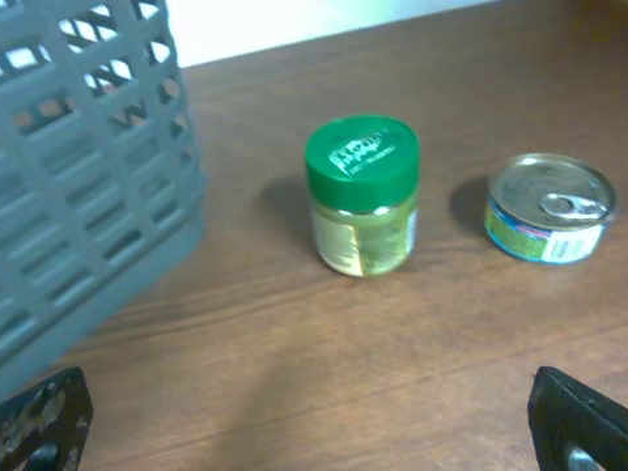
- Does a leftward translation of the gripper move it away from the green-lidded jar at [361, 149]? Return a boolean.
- True
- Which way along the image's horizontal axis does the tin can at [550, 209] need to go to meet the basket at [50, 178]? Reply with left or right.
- Left.
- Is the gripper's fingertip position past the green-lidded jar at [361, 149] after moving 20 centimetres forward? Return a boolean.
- True
